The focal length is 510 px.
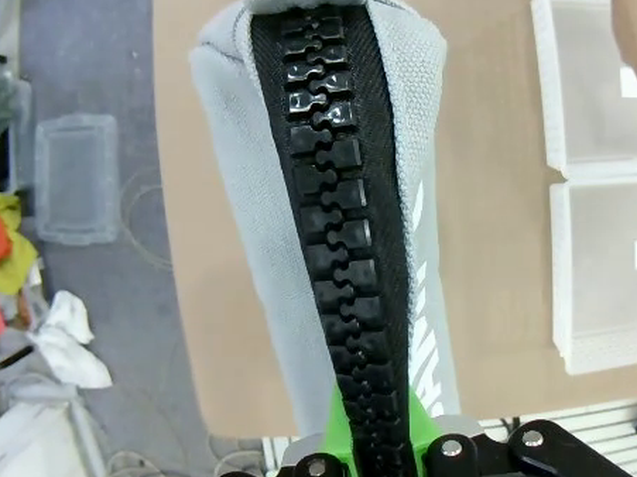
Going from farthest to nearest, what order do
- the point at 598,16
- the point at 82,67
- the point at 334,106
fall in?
1. the point at 82,67
2. the point at 598,16
3. the point at 334,106

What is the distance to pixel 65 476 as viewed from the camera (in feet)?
4.859

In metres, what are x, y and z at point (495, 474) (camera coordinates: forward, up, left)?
(0.101, -0.053, -0.039)

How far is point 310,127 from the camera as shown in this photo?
97 millimetres

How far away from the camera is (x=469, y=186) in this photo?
0.558 metres

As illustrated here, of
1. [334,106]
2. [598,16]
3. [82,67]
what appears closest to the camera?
[334,106]

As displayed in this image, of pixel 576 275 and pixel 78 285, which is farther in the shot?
pixel 78 285

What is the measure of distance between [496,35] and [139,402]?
4.885ft

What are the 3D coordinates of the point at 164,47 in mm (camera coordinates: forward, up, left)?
(529, 213, 173)

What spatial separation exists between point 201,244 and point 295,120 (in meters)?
0.478

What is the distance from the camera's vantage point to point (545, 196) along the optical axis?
0.556 meters

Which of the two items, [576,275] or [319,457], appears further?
[576,275]

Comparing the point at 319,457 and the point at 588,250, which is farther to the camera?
the point at 588,250

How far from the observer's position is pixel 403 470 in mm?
112

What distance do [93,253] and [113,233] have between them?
101 millimetres

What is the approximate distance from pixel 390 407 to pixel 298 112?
0.066 metres

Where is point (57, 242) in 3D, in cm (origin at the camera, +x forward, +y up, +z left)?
(144.8, -0.6, 80.9)

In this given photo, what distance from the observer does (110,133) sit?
4.521 feet

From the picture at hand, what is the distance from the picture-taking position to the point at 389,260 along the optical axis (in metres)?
0.103

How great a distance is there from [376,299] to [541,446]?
51mm

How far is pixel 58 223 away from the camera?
4.663 ft

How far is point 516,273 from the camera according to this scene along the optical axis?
1.877 ft
